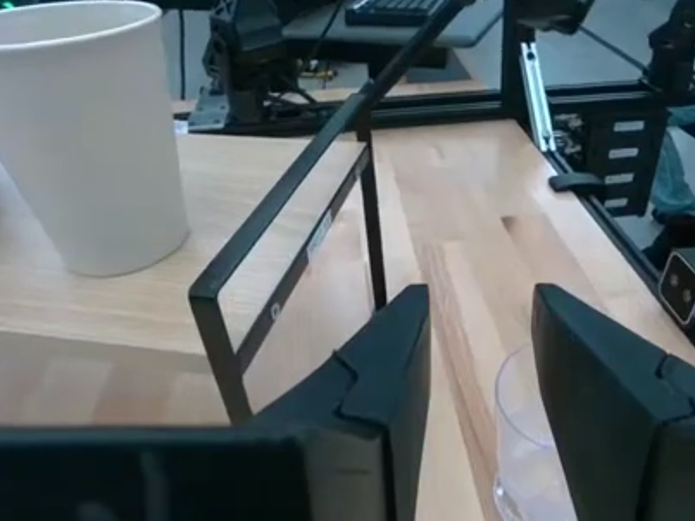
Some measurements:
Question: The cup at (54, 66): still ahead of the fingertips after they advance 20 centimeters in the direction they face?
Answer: No

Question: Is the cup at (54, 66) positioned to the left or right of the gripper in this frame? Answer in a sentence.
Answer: To reach the cup at (54, 66), the hand has to go left.

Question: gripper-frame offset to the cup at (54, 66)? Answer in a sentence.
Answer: In the end effector's own frame, reaching the cup at (54, 66) takes a move of 14.3 centimeters left, 3.8 centimeters up and 10.3 centimeters forward.

